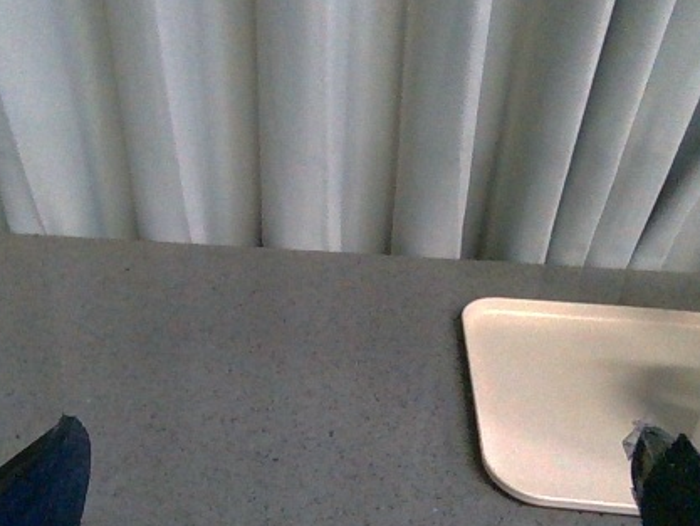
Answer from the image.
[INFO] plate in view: yes
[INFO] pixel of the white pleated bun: not in frame
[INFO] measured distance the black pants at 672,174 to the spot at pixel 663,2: no black pants in this image
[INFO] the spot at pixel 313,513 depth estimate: 38.0 centimetres
